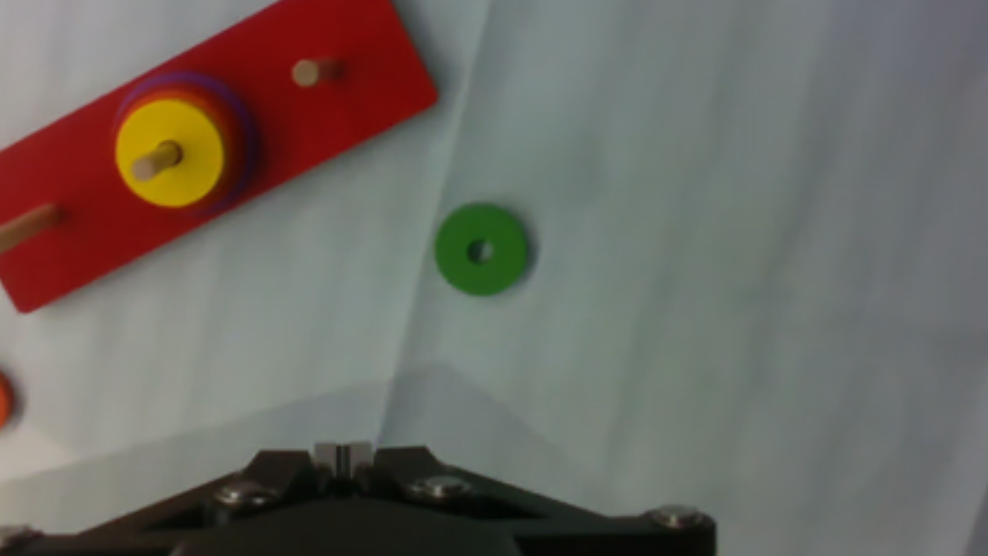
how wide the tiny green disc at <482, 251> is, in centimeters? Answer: roughly 3.4 cm
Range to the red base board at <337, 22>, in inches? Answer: About 14.7 in from the camera.
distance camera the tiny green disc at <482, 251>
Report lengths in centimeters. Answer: 39.2 cm.
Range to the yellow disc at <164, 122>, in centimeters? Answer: 35.3 cm, roughly.
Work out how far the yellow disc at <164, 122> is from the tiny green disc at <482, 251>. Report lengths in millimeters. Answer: I get 126 mm.
